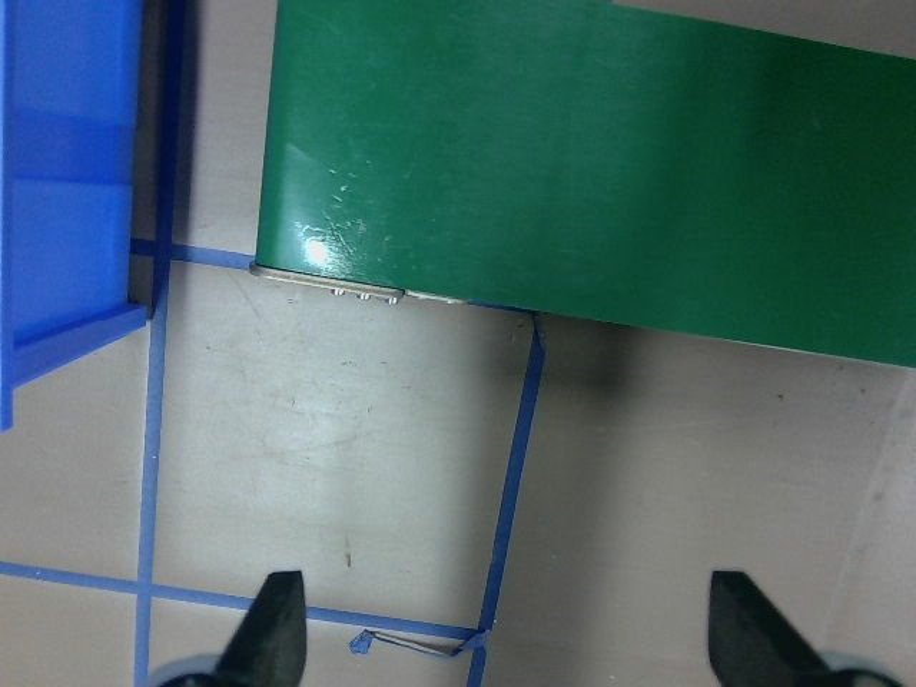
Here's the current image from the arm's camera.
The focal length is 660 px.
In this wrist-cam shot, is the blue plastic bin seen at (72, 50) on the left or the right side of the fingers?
left

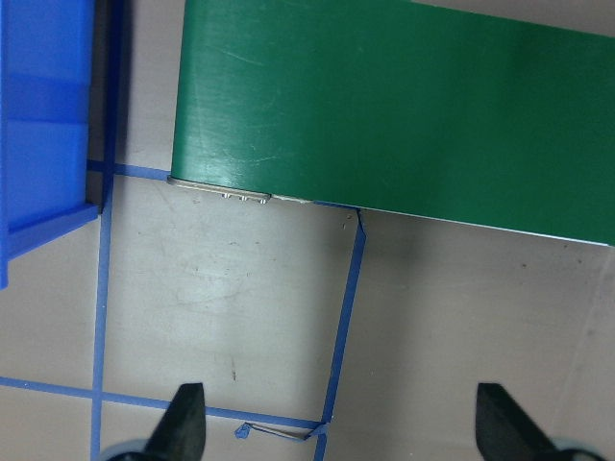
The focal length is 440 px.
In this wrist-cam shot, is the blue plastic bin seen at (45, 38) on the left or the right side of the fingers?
left

